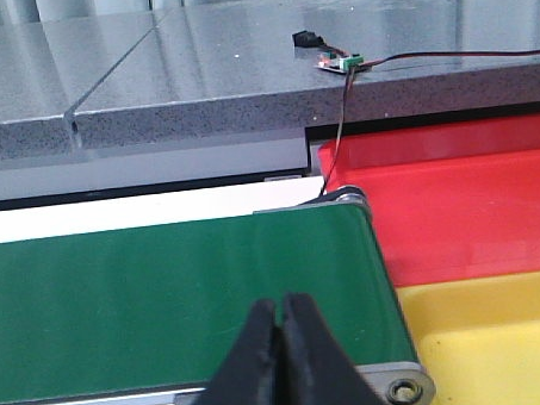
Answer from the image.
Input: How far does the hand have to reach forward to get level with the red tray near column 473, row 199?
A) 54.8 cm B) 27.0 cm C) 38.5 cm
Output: C
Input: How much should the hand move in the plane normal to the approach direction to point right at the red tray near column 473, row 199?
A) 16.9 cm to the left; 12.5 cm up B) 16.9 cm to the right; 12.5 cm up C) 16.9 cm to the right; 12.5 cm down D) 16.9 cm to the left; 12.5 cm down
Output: C
